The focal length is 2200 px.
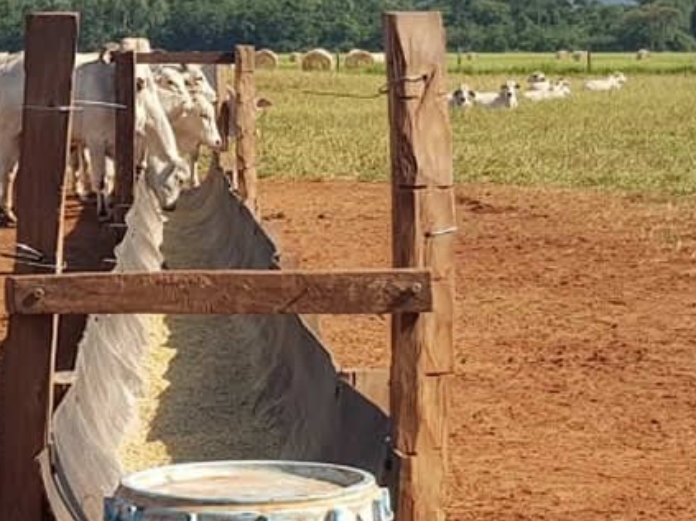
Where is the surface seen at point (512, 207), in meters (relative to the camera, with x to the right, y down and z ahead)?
(1.70, -0.54, 23.25)

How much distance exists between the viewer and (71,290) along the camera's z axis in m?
6.61

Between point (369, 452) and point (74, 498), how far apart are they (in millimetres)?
1011

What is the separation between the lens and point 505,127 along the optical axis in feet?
128

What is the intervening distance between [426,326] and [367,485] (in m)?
0.92

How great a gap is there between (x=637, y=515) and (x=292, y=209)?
14338 millimetres

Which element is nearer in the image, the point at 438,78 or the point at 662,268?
the point at 438,78

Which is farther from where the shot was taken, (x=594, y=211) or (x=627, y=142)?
(x=627, y=142)

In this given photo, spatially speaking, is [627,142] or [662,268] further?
[627,142]

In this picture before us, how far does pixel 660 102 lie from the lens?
4833 cm

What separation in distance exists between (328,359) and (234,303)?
8.20 feet

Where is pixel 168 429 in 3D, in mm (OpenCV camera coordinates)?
(-890, 843, 10916)

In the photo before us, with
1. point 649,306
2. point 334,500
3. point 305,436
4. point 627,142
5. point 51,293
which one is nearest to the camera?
point 334,500

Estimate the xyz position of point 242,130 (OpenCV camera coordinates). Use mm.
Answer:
(-1036, -1278, 21715)

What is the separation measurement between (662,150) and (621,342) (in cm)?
1796

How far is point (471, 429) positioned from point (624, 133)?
83.4 feet

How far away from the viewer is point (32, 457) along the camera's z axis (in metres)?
6.99

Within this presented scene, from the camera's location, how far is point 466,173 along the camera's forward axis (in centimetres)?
2804

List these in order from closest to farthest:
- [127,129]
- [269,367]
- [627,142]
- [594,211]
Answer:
[269,367] → [127,129] → [594,211] → [627,142]

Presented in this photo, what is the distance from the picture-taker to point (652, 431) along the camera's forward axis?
10.9m

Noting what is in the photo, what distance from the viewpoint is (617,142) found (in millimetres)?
33835

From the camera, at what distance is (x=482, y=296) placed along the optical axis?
52.9 feet

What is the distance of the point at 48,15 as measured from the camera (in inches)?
312
